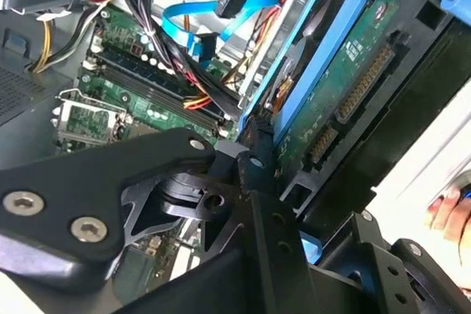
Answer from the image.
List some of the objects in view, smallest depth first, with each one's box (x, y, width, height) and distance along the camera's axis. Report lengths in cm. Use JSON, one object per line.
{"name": "black cable connector", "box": [198, 33, 20, 31], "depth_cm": 19.7}
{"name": "green motherboard", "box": [54, 7, 183, 297], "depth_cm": 38.8}

